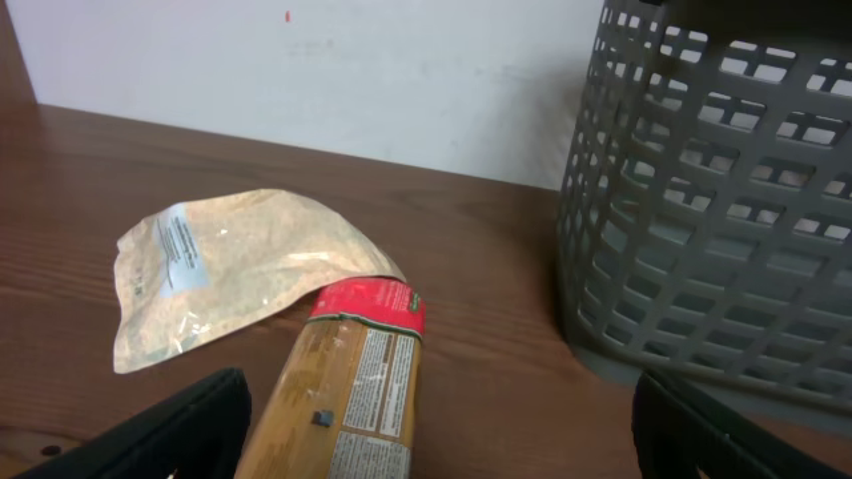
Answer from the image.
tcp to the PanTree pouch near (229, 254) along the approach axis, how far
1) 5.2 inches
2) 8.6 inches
2

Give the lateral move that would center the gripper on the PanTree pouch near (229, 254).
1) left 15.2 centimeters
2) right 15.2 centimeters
1

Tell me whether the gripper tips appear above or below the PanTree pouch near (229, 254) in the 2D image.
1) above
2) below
2

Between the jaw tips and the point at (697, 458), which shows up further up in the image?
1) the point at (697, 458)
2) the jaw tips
2

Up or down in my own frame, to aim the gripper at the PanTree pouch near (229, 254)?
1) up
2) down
2

